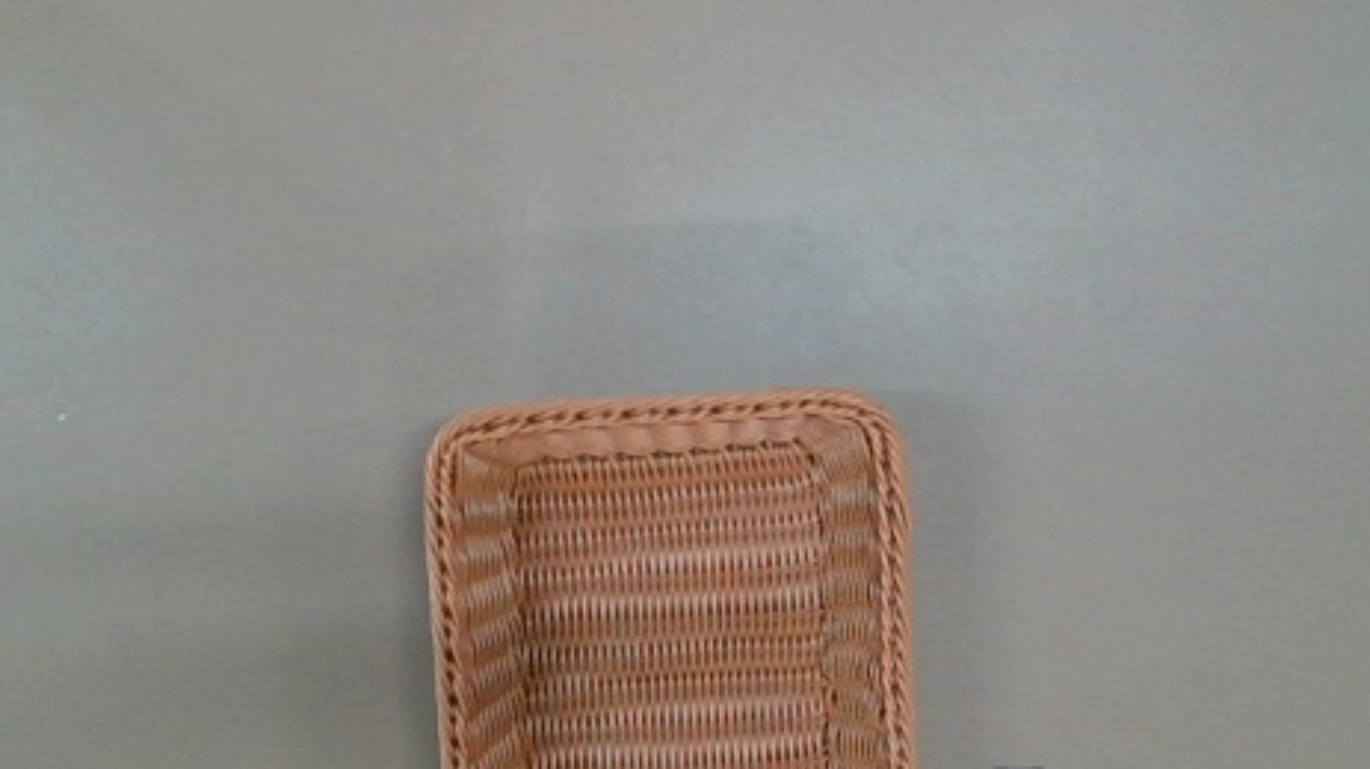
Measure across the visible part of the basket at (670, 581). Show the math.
Actual size ≈ 24.3 cm
Edge pixels: (441, 735), (910, 710)
Size in pixels = √((910 − 441)² + (735 − 710)²) = 470 px
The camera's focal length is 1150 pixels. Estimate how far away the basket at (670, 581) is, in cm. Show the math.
Depth = focal length × actual size ÷ size in pixels = 1150 × 24.3 ÷ 470 = 59.5 cm
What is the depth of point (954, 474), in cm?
65.2
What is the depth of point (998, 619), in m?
0.655
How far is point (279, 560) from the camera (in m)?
0.642
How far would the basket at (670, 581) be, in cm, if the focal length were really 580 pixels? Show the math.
Depth = focal length × actual size ÷ size in pixels = 580 × 24.3 ÷ 470 = 30.0 cm
